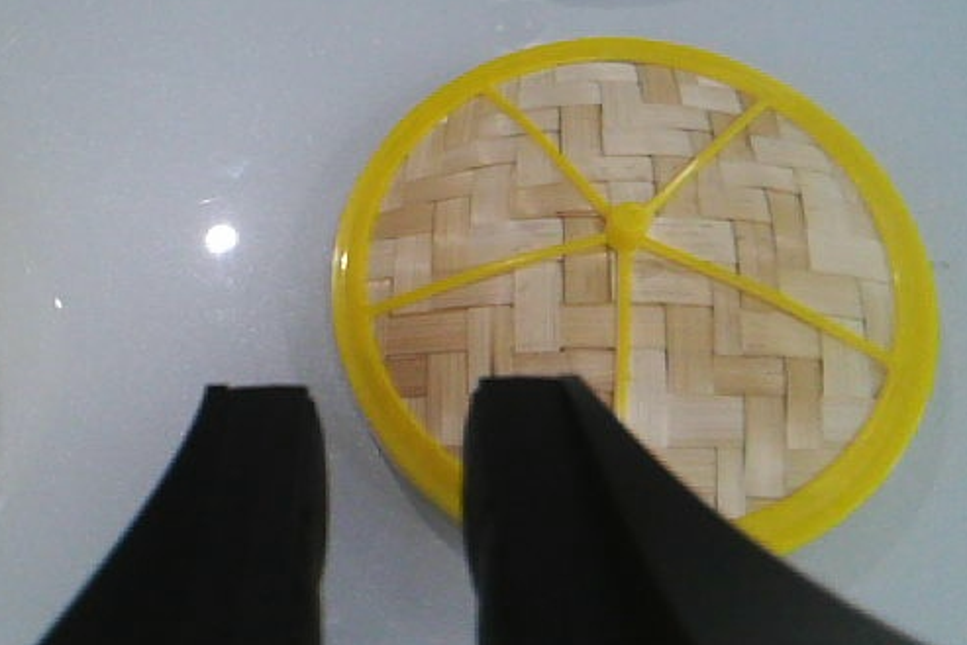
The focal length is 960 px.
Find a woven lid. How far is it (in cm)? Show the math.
Pixel: (634, 218)
Edge pixels: (337, 252), (936, 320)
Apparent span = sqrt((936 - 337)^2 + (320 - 252)^2) = 603 px
Real span ≈ 21.6 cm
Depth = focal length * real span / apparent span = 960 * 21.6 / 603 = 34.4 cm
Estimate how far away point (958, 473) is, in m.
0.334
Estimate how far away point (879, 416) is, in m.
0.326
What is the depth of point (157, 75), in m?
0.460
